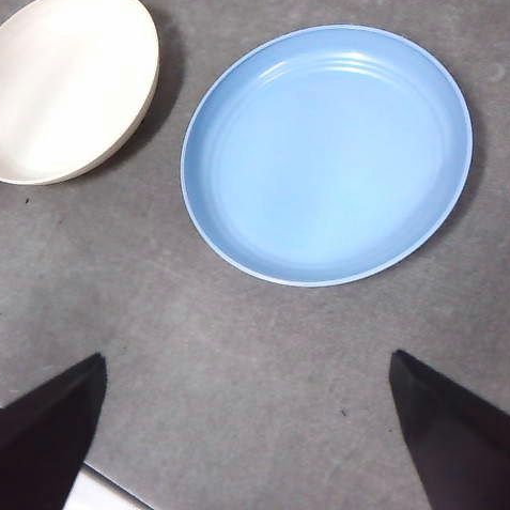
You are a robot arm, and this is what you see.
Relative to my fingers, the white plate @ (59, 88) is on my left.
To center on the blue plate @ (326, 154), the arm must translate right.
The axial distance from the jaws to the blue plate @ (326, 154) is 26 centimeters.
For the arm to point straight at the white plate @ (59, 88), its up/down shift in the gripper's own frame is 5 centimeters up.
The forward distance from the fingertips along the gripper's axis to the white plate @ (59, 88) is 36 centimeters.
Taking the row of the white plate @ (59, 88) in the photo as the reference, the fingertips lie below it.
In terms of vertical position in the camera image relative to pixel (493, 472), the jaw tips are further up.
